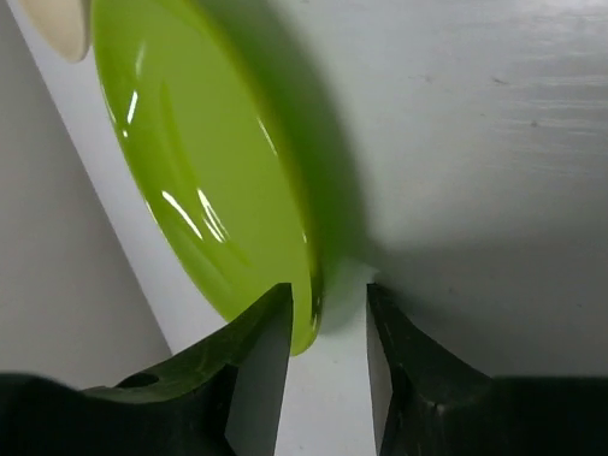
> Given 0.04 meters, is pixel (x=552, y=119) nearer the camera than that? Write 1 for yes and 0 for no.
0
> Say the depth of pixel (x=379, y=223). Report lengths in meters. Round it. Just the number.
0.14
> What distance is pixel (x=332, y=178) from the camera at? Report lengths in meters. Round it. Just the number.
0.15
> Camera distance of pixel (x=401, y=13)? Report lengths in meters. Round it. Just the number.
0.10
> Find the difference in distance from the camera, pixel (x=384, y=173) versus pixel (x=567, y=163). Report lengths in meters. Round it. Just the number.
0.04
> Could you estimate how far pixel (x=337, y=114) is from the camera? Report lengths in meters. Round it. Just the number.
0.13
